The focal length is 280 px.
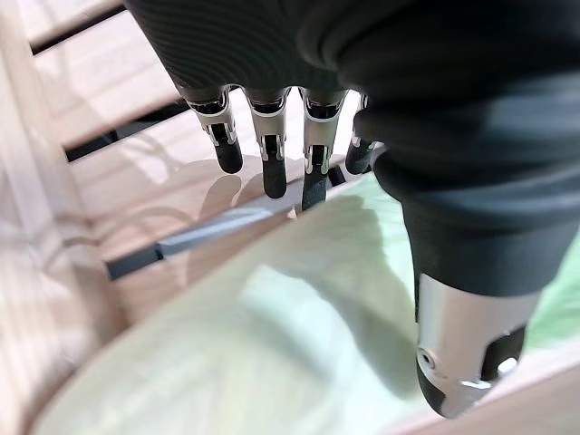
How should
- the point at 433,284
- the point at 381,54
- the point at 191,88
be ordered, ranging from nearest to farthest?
the point at 381,54
the point at 433,284
the point at 191,88

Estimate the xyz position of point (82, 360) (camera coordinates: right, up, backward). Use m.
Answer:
(-0.109, -0.064, -0.144)

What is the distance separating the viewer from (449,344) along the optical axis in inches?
2.88

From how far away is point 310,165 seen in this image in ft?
0.501

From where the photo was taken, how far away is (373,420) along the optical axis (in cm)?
10.9

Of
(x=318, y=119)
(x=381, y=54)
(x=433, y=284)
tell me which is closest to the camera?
(x=381, y=54)

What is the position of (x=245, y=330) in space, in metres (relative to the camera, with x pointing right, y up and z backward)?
(-0.023, -0.042, -0.124)

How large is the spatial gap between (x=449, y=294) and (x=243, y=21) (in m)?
0.077

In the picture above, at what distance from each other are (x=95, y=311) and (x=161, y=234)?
56 millimetres

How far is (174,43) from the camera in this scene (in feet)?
0.236

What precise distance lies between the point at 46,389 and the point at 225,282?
90mm

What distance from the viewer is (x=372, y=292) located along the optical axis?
121mm

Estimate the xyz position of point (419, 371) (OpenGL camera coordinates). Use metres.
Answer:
(0.038, -0.043, -0.089)

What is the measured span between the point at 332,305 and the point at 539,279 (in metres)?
0.076

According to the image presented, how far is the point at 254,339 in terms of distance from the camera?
0.400ft

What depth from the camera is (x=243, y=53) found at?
0.239 ft

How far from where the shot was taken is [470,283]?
0.200 ft

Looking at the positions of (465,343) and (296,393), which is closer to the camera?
(465,343)

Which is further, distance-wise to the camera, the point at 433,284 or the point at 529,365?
the point at 529,365

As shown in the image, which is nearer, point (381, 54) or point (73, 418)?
point (381, 54)

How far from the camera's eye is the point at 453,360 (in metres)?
0.075

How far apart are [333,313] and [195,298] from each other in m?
0.070
